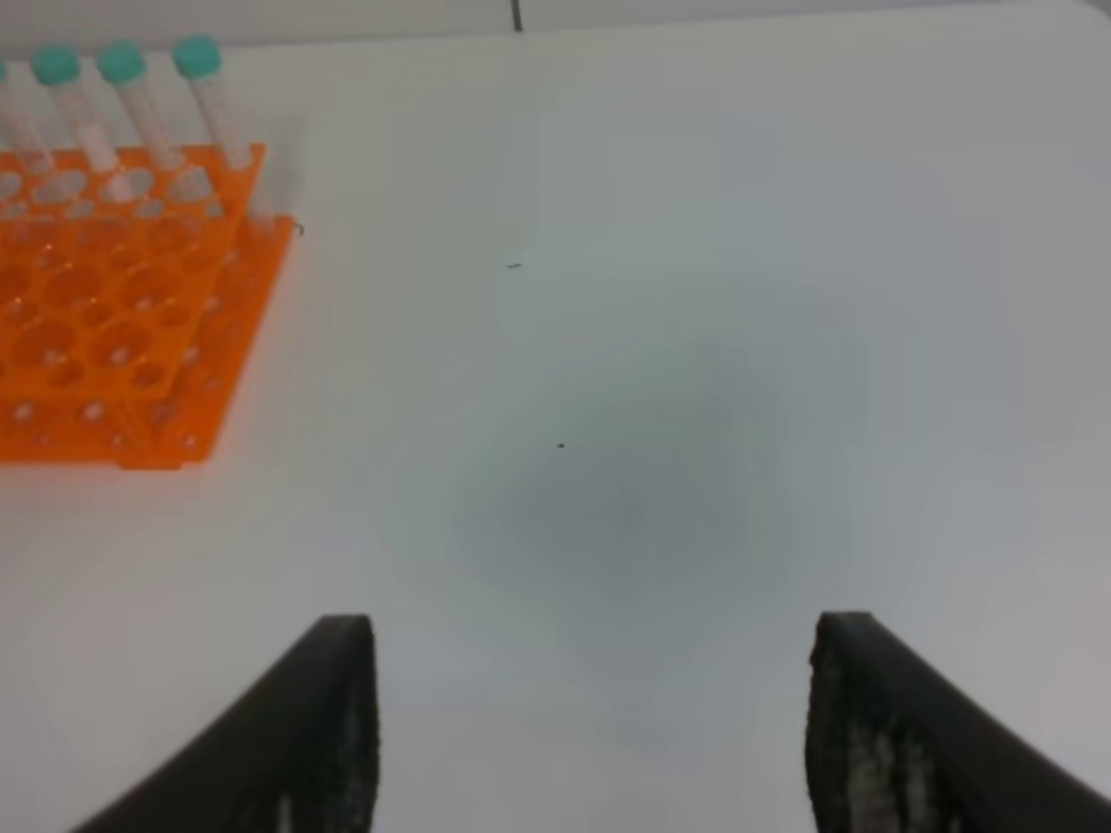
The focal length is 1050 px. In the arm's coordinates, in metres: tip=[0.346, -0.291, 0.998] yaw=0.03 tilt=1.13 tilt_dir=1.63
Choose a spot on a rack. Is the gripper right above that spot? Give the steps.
Rack: at (106, 347)
Spot straight below the gripper: below the image
Gap right in the image ≈ -0.201 m
Gap up in the image ≈ 0.276 m
Image right, in the arm's axes = (cos(yaw), sin(yaw)) = (cos(0.03), sin(0.03)) = (1.000, 0.030)
Image up, in the arm's axes = (-sin(yaw), cos(yaw)) = (-0.030, 1.000)
Move = gap right × image right + gap up × image up = -0.201 × (1.000, 0.030) + 0.276 × (-0.030, 1.000) = (-0.209, 0.270) m
New position = tip + move = (0.346, -0.291) + (-0.209, 0.270) = (0.137, -0.021) m
Distance to move = √((-0.209)² + 0.270²) = 0.341 m
Lined up (within 0.02 m)? 0.341 ≥ 0.02, so no
